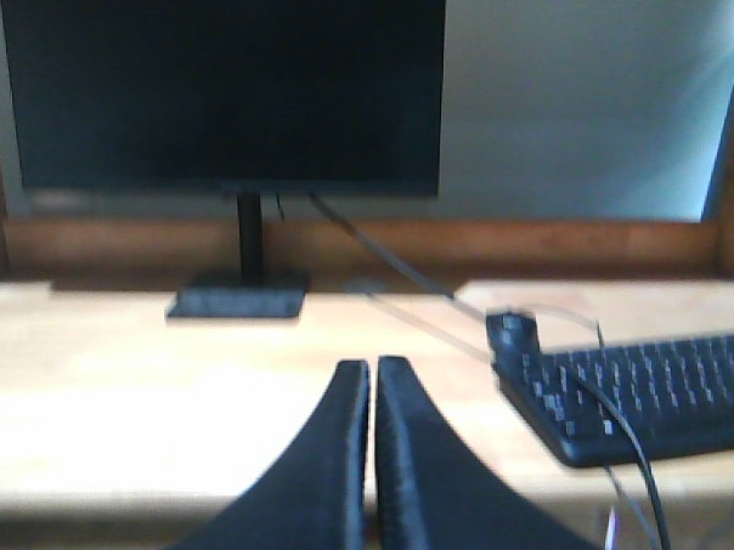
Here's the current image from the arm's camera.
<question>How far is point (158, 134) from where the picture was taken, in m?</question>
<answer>0.75 m</answer>
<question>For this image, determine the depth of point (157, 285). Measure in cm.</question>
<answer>89 cm</answer>
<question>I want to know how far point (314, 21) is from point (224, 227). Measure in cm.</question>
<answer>36 cm</answer>
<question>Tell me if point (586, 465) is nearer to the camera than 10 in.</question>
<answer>no</answer>
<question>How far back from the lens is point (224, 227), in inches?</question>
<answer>37 in</answer>
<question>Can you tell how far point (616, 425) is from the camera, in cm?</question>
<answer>52 cm</answer>
